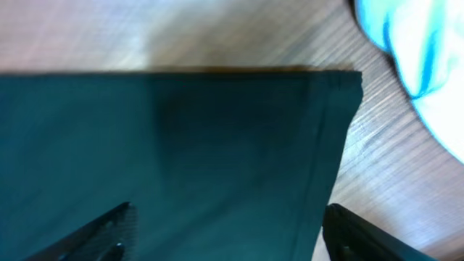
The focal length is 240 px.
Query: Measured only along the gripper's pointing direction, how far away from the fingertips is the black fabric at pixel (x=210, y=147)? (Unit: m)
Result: Something like 0.079 m.
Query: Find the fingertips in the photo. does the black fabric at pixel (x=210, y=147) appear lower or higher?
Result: In the photo, the black fabric at pixel (x=210, y=147) appears higher than the fingertips.
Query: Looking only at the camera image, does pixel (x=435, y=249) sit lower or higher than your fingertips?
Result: In the camera image, pixel (x=435, y=249) appears lower than the fingertips.
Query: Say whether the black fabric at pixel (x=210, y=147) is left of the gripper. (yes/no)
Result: yes
